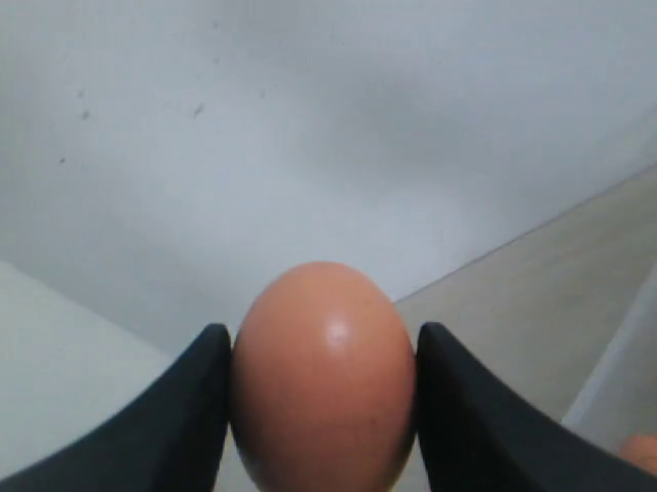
Seen from the camera, the surface at 531,423 lies at a depth of 7.6 centimeters.
In camera coordinates, the surface at 529,216 has a depth of 48.2 centimeters.
The nearer to the camera, of the surface at 148,373 and the surface at 610,273, is the surface at 610,273.
The distance between the lens and the surface at 447,343 is 10.4 centimeters.
The 3D distance between the surface at 447,343 and the surface at 148,373 comes to 80.7 centimeters.
The depth at the surface at 594,333 is 35.3 centimeters.
Measured point to point, the surface at 531,423 and the surface at 529,216 are 43.8 centimeters apart.
From the lens, the surface at 323,210 is about 53.7 centimeters away.
